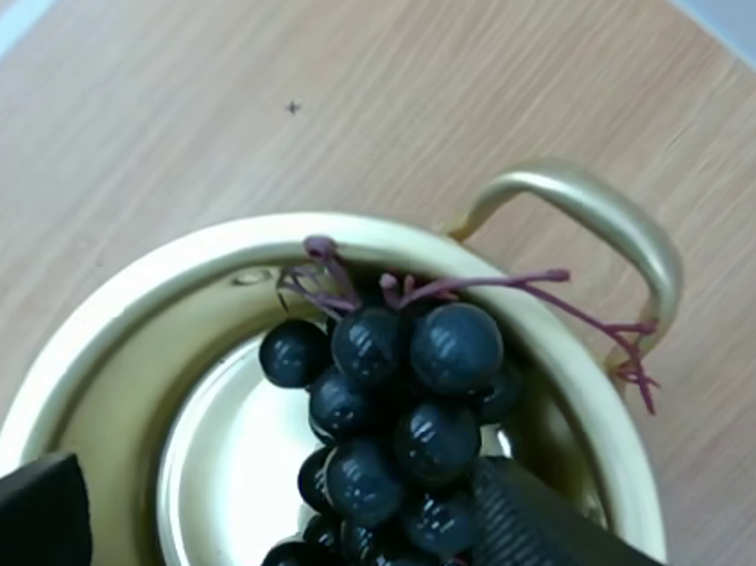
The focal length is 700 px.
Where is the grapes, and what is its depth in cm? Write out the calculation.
Position in the image: (389, 470)
Edges: (336, 446), (386, 520)
Size in pixels = sqrt((386 - 336)^2 + (520 - 446)^2) = 89 px
True size: about 2.0 cm
Depth = focal length * true size / size in pixels = 700 * 2.0 / 89 = 15.7 cm
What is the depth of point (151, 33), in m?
0.261
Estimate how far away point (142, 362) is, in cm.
19.1
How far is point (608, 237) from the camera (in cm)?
14.9
